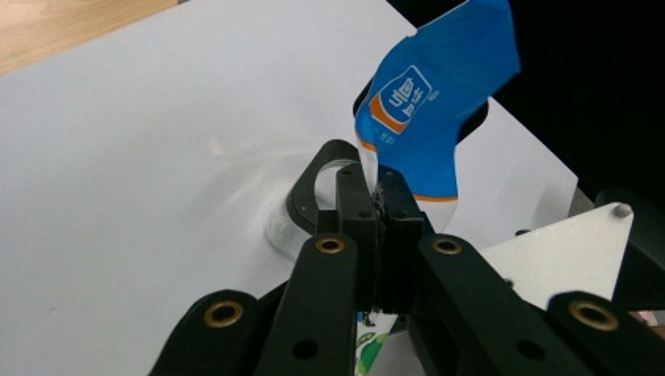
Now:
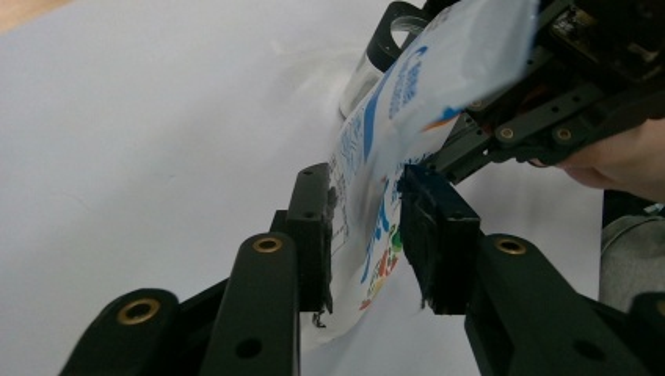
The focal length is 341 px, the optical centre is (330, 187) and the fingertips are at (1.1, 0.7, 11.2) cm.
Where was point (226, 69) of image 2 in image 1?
[150, 173]
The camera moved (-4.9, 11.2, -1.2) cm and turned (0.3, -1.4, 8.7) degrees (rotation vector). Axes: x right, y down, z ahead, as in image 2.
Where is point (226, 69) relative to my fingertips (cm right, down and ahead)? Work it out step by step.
Same point in image 1: (150, 173)
Lens distortion: small
Corrected for the turn = (150, 173) rotated by (-0.3, 1.4, -8.7) degrees = (161, 201)
Disparity in y = 201 - 69 = 132 px
Pixels from centre = 201 - 187 = 14 px
Depth = (focal length × move down - pixels from centre × move ahead) / disparity = (341 × 11.2 - 14 × (-1.2)) / 132 = (3819.2 - (-16.8)) / 132 = 3836 / 132 = 29.1 cm
Right of the camera = (x - centre x) × depth / focal length = (226 - 330) × 29.1 / 341 = -8.9 cm
Down from the camera = (y - centre y) × depth / focal length = (69 - 187) × 29.1 / 341 = -10.1 cm
Offset = (right, down, depth) - fingertips = (-8.9, -10.1, 29.1) - (1.1, 0.7, 11.2) = (-10.0, -10.8, 17.9) cm
Is that point where the fingertips would close? no
